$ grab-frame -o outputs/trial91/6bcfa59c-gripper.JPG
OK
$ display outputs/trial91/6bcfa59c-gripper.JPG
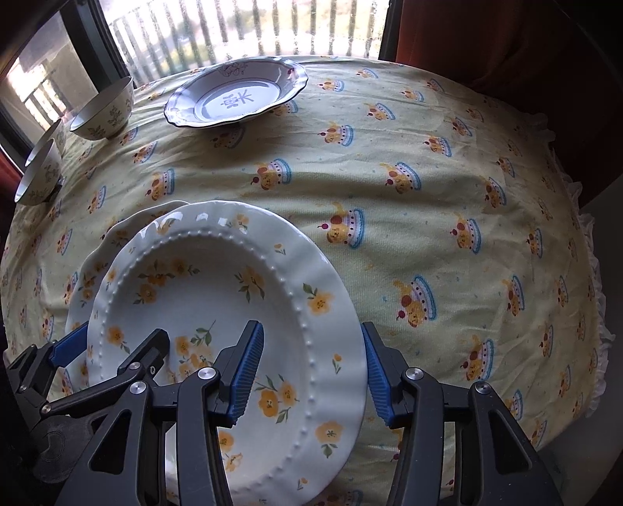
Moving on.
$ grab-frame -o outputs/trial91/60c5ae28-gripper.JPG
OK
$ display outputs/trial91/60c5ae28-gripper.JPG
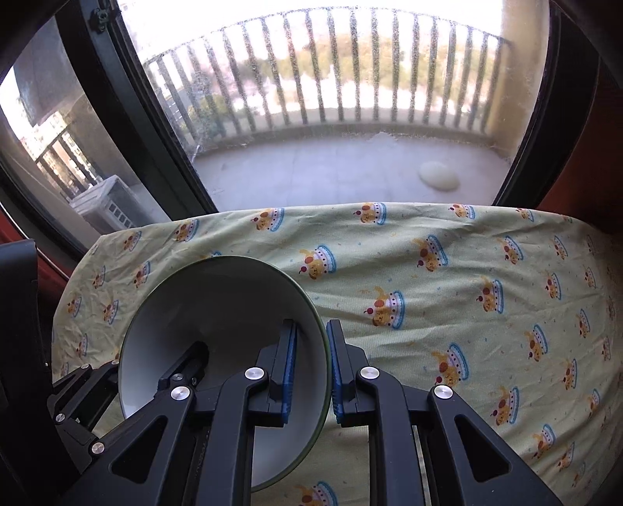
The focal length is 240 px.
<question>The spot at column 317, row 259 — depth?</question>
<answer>236 millimeters</answer>
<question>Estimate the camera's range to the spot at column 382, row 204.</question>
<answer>262 millimeters</answer>
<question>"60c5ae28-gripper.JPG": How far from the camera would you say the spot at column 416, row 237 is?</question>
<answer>231 millimeters</answer>
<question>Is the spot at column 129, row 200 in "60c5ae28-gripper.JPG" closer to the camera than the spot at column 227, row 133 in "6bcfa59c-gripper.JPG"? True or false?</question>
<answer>false</answer>
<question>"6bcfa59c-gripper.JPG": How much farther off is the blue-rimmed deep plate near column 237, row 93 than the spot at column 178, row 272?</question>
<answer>99 millimeters</answer>
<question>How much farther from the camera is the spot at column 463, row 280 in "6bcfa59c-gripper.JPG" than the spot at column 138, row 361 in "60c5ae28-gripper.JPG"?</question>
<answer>62 millimeters</answer>
